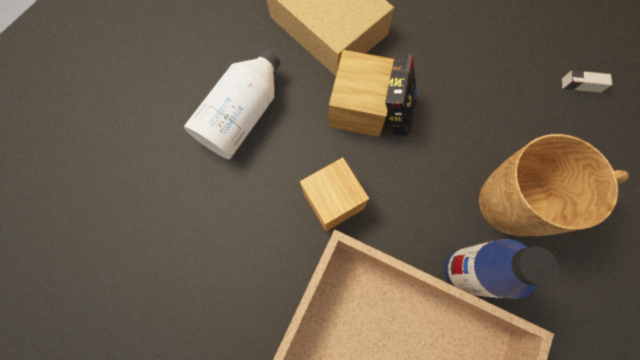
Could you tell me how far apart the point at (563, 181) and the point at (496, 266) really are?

Roughly 18 cm.

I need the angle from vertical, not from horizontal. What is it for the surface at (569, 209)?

Roughly 5°.

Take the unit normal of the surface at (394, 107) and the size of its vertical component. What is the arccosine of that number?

Roughly 88°.

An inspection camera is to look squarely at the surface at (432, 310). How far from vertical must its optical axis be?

Roughly 0°.

